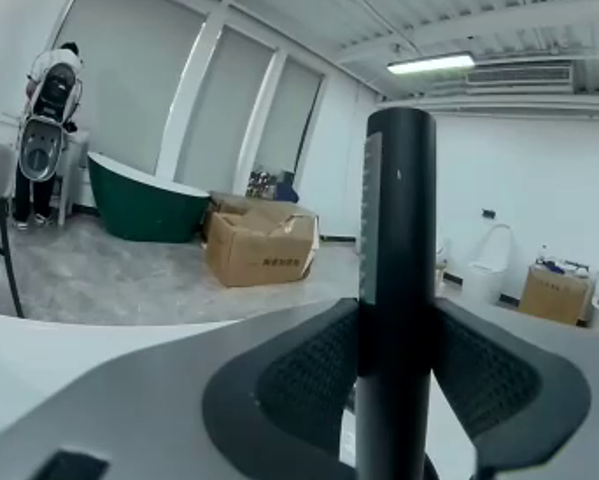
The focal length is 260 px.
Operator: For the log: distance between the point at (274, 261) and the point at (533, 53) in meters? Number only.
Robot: 3.4
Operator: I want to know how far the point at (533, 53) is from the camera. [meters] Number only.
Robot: 1.6
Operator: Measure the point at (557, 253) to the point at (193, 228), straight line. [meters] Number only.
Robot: 4.3
